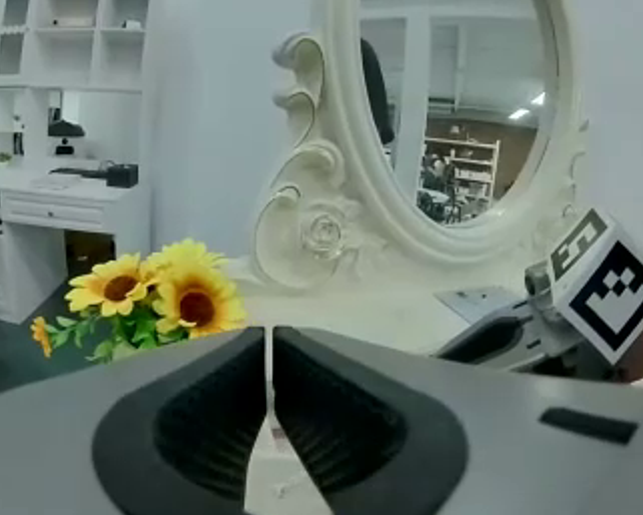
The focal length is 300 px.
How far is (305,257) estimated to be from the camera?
1.261ft

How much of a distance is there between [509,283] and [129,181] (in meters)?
1.526

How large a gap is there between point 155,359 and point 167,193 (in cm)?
177.0

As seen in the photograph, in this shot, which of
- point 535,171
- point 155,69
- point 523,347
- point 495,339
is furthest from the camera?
point 155,69

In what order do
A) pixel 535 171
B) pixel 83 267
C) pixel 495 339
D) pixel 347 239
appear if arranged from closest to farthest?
pixel 495 339 < pixel 347 239 < pixel 535 171 < pixel 83 267

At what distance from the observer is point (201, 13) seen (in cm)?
124.1

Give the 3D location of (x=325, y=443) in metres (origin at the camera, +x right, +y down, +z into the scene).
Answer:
(0.003, 0.059, 0.094)

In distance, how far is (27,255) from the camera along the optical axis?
1.137 metres

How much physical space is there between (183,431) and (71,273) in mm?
2259

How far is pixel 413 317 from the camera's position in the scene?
0.408 m

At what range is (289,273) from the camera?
390 mm

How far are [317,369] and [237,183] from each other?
4.800 ft

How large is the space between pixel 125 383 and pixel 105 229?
1.349 metres

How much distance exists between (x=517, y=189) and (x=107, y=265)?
0.655 meters

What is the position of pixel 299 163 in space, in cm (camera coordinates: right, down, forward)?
(-2.4, -10.9, 34.0)

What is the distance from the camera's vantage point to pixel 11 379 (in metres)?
0.877

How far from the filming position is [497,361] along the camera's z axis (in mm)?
230

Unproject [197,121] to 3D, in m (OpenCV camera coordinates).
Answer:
(-0.667, -0.728, 1.426)

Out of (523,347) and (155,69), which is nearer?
(523,347)

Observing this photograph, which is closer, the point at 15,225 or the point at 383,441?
the point at 383,441

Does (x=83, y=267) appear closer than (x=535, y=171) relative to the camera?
No

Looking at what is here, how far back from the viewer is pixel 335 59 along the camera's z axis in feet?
0.971

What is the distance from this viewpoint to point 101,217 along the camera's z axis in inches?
42.13
